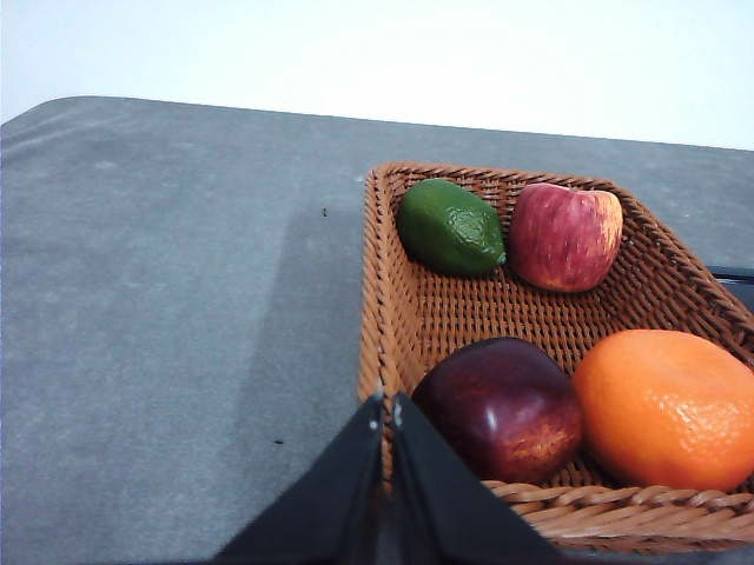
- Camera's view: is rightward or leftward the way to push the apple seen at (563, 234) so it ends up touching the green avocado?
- leftward
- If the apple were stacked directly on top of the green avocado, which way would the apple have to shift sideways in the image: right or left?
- left
